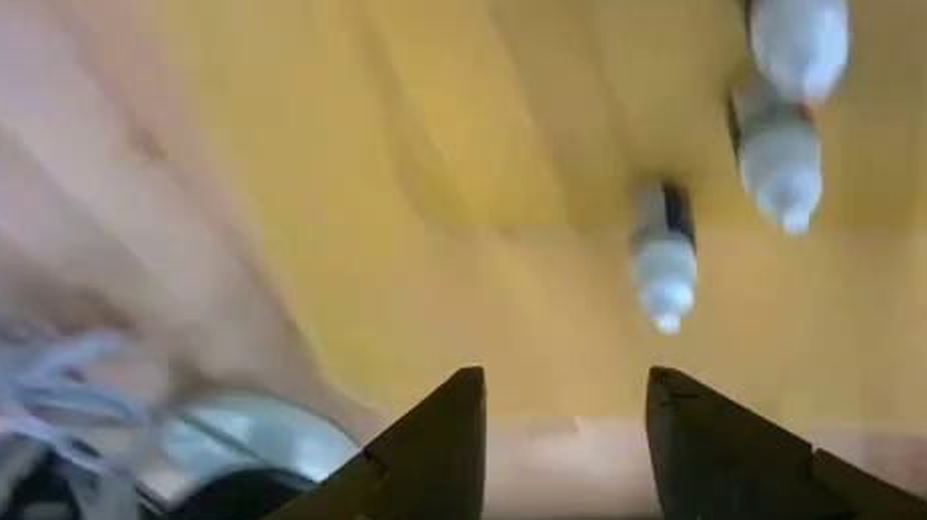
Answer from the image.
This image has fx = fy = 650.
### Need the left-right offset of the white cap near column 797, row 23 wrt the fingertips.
4.2 centimeters right

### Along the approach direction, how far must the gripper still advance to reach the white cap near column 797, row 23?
3.6 centimeters

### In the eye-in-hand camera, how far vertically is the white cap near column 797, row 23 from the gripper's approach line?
6.0 centimeters up

